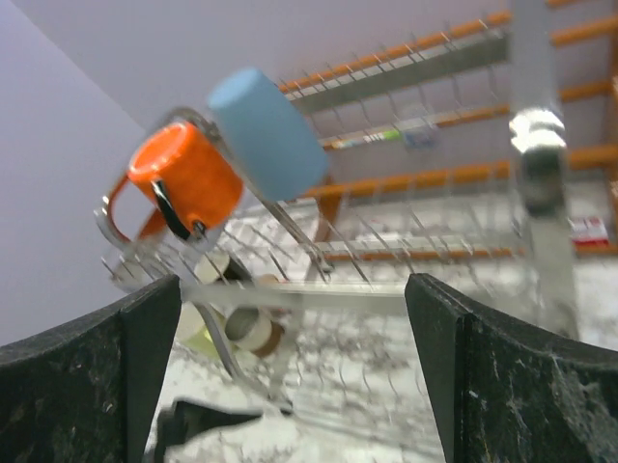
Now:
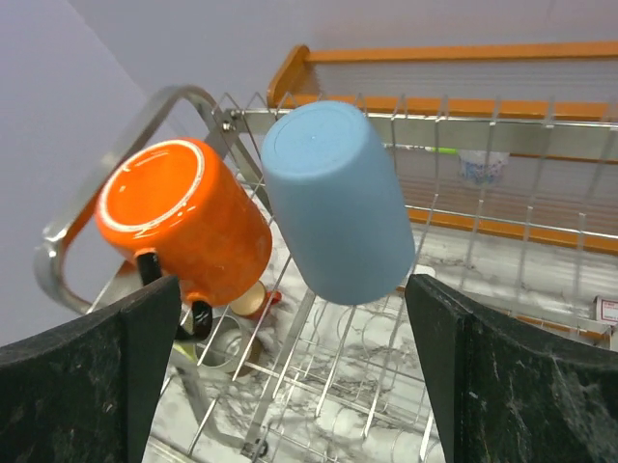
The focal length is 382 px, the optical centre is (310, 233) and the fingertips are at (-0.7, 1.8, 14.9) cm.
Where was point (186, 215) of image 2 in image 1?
[178, 156]
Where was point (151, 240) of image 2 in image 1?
[160, 173]
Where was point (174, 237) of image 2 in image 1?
[173, 170]
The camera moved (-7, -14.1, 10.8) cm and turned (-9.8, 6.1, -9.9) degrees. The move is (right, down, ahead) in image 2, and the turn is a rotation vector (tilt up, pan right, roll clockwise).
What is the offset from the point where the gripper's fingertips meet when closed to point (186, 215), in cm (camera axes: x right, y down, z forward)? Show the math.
Same point in image 1: (178, 156)
Lens distortion: small
Corrected for the turn = (178, 156) rotated by (9.8, -6.1, 9.9) degrees = (144, 52)
Disparity in y = 52 - 215 = -163 px
Pixels from centre = 52 - 233 = -181 px
Depth = (focal length * move down - pixels from centre * move ahead) / disparity = (382 * (-14.1) - (-181) * 10.8) / (-163) = (-5386.2 - (-1954.8)) / (-163) = -3431.4 / (-163) = 21.1 cm
Right of the camera = (x - centre x) * depth / focal length = (186 - 310) * 21.1 / 382 = -6.8 cm
Down from the camera = (y - centre y) * depth / focal length = (215 - 233) * 21.1 / 382 = -1.0 cm
Offset = (right, down, depth) - fingertips = (-6.8, -1.0, 21.1) - (-0.7, 1.8, 14.9) = (-6.1, -2.8, 6.2) cm
Between the fingers? no
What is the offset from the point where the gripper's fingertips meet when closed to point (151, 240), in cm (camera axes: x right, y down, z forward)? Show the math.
Same point in image 1: (160, 173)
Lens distortion: small
Corrected for the turn = (160, 173) rotated by (9.8, -6.1, 9.9) degrees = (122, 67)
Disparity in y = 67 - 240 = -173 px
Pixels from centre = 67 - 233 = -166 px
Depth = (focal length * move down - pixels from centre * move ahead) / disparity = (382 * (-14.1) - (-166) * 10.8) / (-173) = (-5386.2 - (-1792.8)) / (-173) = -3593.4 / (-173) = 20.8 cm
Right of the camera = (x - centre x) * depth / focal length = (151 - 310) * 20.8 / 382 = -8.7 cm
Down from the camera = (y - centre y) * depth / focal length = (240 - 233) * 20.8 / 382 = 0.4 cm
Offset = (right, down, depth) - fingertips = (-8.7, 0.4, 20.8) - (-0.7, 1.8, 14.9) = (-8.0, -1.4, 5.9) cm
Between the fingers? no
